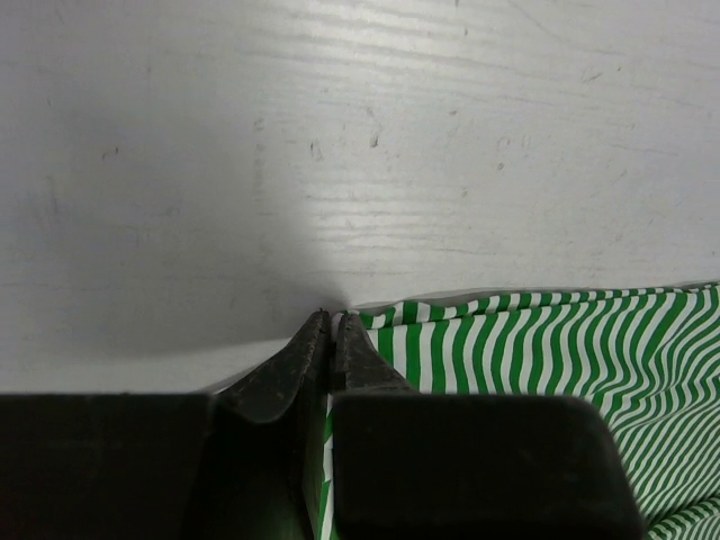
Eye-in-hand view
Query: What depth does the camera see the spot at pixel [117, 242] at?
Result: Approx. 0.118 m.
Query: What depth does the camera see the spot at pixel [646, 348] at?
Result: Approx. 0.207 m.
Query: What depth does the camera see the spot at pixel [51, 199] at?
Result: Approx. 0.109 m.
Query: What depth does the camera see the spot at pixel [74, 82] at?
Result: Approx. 0.098 m.
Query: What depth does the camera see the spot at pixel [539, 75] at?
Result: Approx. 0.126 m.
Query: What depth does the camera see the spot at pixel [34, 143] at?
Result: Approx. 0.102 m.
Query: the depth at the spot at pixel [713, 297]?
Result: Approx. 0.199 m.
